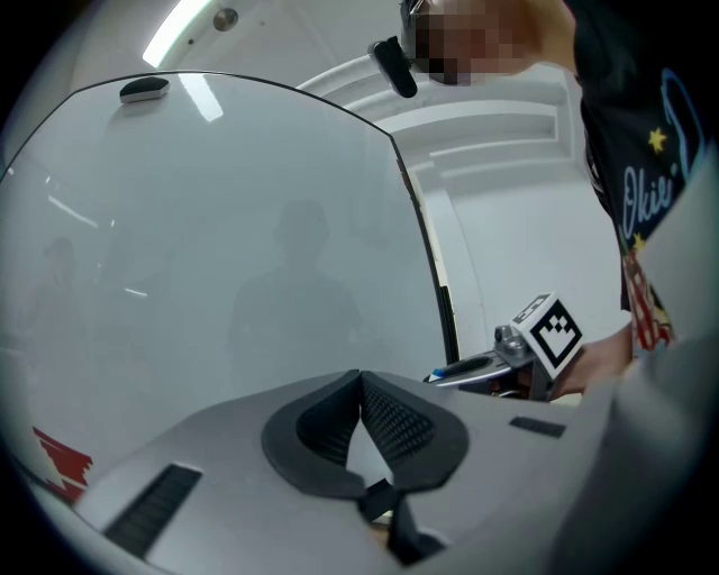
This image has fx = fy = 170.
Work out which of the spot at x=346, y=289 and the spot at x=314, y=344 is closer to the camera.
The spot at x=314, y=344
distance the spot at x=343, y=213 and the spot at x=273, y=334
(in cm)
20.8 cm
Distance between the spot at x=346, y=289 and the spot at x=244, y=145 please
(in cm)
28.8 cm
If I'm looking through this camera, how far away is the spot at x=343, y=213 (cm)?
26.6 cm
